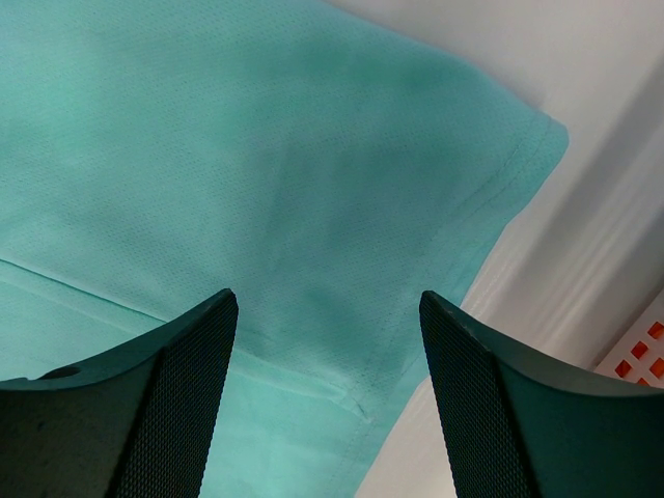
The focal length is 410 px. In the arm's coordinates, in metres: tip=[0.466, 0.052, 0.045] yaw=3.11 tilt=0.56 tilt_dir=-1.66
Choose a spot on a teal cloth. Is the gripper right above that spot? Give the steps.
Teal cloth: at (284, 153)
Going straight down, the gripper lands at: (324, 274)
Error right in the picture ≈ -0.016 m
Error up in the picture ≈ 0.050 m
Picture right, in the arm's axes = (cos(yaw), sin(yaw)) = (cos(3.11), sin(3.11)) = (-1.000, 0.032)
Picture up, in the arm's axes = (-sin(yaw), cos(yaw)) = (-0.032, -1.000)
Move = error right × picture right + error up × picture up = -0.016 × (-1.000, 0.032) + 0.050 × (-0.032, -1.000) = (0.014, -0.051) m
Goal = tip + move = (0.466, 0.052) + (0.014, -0.051) = (0.480, 0.001) m
Length of the move = √(0.014² + (-0.051)²) = 0.053 m
Lined up (within 0.02 m)? 0.053 ≥ 0.02, so no
